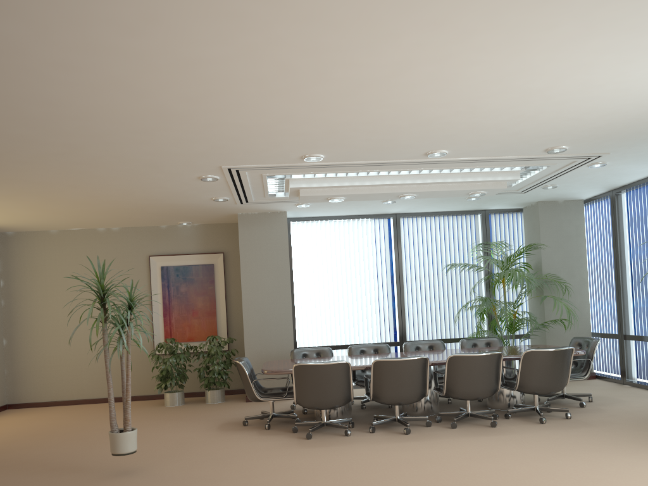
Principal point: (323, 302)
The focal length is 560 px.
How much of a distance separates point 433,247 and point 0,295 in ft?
24.8

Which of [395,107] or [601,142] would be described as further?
[601,142]

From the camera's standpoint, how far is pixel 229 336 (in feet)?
32.4

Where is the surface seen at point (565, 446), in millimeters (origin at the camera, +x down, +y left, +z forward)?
(1375, -2303, 5324)

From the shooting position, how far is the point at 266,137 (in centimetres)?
515

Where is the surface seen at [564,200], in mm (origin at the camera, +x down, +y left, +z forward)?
(-1722, -4063, 9415)

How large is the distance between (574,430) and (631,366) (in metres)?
3.44

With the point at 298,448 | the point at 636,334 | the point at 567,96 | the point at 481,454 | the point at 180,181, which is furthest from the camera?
the point at 636,334

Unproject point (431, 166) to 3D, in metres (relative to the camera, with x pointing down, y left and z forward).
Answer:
(-1.60, -1.27, 6.59)

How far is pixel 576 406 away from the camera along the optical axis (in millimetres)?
7194

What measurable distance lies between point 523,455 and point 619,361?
4934 mm

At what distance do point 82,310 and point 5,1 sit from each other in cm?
758

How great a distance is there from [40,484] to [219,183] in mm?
3830

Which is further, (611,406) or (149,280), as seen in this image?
(149,280)

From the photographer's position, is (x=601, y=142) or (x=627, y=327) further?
(x=627, y=327)

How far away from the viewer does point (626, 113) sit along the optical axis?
5.01 m

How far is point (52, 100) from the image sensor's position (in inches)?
158

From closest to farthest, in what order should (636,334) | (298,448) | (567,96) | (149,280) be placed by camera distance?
1. (567,96)
2. (298,448)
3. (636,334)
4. (149,280)

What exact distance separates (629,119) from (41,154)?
5.53 meters

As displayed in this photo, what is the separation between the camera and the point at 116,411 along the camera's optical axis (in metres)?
8.72

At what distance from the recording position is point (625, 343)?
28.3ft

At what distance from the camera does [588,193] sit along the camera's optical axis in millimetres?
8886

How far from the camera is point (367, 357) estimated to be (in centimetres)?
741
